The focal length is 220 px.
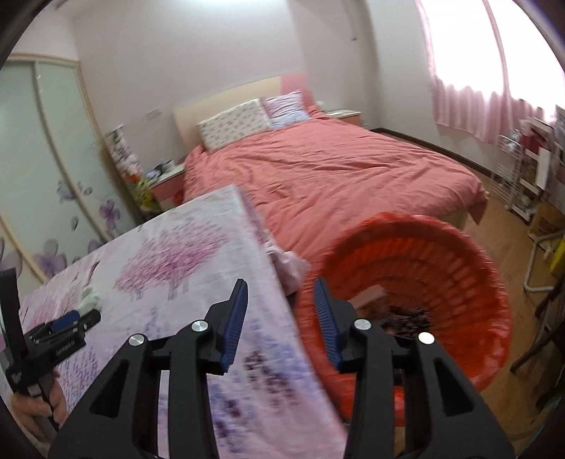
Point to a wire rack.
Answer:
(512,177)

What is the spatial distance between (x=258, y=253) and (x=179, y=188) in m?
1.89

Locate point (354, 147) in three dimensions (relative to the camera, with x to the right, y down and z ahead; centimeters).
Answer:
(43.5, -50.4, 121.0)

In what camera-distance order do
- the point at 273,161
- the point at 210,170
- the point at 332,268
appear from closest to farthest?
1. the point at 332,268
2. the point at 273,161
3. the point at 210,170

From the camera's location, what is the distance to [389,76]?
2.02m

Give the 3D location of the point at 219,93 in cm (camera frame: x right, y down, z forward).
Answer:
(-63.7, -137.9, 181.7)

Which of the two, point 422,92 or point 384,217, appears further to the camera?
point 422,92

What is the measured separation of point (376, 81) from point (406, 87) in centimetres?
53.2

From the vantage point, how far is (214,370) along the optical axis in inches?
2.52

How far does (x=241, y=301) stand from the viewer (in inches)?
4.08

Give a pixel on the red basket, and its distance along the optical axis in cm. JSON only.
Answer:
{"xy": [441, 254], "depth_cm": 27.5}

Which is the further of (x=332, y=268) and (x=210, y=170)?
(x=210, y=170)

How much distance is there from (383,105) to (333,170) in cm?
227.2

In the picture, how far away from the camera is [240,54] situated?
169.3 centimetres

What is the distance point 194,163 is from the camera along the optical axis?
5.501 ft

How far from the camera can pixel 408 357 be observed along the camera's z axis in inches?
2.44

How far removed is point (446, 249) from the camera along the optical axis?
264mm

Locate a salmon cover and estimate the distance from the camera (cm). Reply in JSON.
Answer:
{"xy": [335, 170], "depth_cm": 103.7}

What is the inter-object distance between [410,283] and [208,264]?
0.35 m

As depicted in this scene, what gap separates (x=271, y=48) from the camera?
5.719ft
